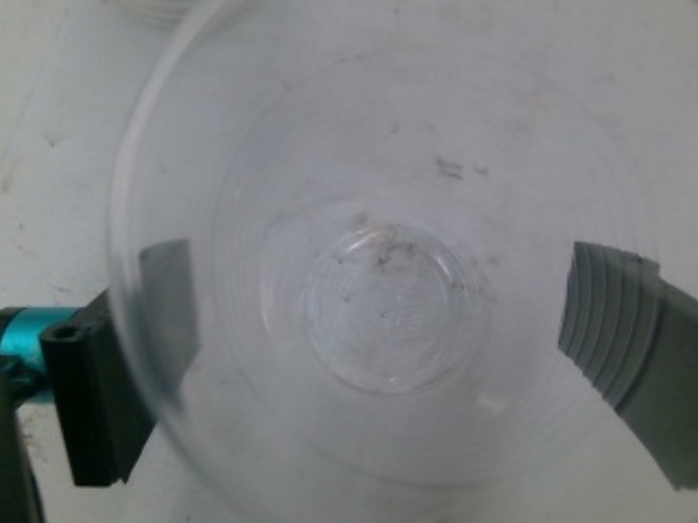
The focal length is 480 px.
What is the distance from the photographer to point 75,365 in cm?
6.6

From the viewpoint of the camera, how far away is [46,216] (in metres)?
0.14

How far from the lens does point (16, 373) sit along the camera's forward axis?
0.07 m

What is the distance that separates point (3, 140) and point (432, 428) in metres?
0.16

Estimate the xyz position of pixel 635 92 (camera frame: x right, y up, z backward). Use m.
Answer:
(0.090, 0.053, -0.151)

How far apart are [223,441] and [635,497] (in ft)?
0.37

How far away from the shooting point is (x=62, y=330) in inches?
2.71

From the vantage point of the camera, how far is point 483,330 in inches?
5.34

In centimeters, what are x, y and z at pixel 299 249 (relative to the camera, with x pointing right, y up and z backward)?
(-1.5, 0.4, -14.0)

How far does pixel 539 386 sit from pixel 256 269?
0.09 meters

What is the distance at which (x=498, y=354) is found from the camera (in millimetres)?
134

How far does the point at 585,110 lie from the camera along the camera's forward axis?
0.15 metres

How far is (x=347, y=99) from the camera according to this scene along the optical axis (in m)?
0.15

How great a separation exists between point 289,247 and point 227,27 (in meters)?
0.08

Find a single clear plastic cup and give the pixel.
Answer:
(439, 271)

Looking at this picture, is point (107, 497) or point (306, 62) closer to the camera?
point (107, 497)

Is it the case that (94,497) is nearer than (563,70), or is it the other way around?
(94,497)
